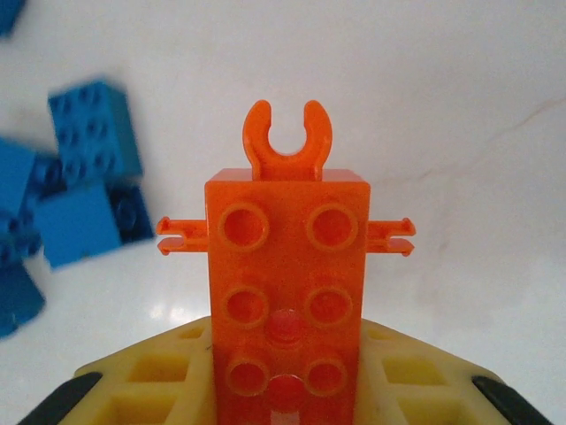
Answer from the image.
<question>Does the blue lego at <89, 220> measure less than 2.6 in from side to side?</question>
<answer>Yep</answer>
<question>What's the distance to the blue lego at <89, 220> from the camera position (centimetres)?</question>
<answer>15.6 cm</answer>
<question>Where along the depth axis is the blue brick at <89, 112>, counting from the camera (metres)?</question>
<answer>0.167 m</answer>
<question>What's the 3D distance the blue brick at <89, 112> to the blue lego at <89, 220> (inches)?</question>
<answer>2.1 in</answer>
